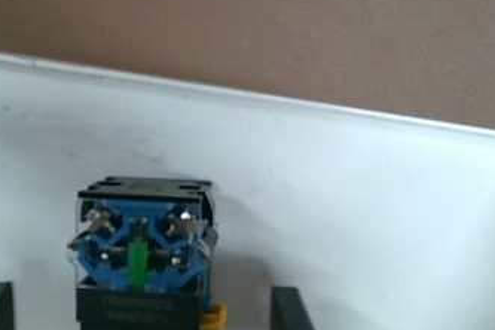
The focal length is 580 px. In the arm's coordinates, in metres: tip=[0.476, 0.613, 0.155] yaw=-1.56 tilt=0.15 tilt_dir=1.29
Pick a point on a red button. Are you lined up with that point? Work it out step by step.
Red button: at (144, 274)
Going straight down, the gripper lands at: (145, 308)
Offset right in the image ≈ 0.003 m
Offset up in the image ≈ 0.016 m
Image right, in the arm's axes = (cos(yaw), sin(yaw)) = (cos(-1.56), sin(-1.56)) = (0.011, -1.000)
Image up, in the arm's axes = (-sin(yaw), cos(yaw)) = (1.000, 0.011)
Move = offset right × image right + offset up × image up = 0.003 × (0.011, -1.000) + 0.016 × (1.000, 0.011) = (0.016, -0.003) m
New position = tip + move = (0.476, 0.613) + (0.016, -0.003) = (0.492, 0.610) m
Length of the move = √(0.016² + (-0.003)²) = 0.016 m
Lined up (within 0.02 m)? 0.016 < 0.02, so yes
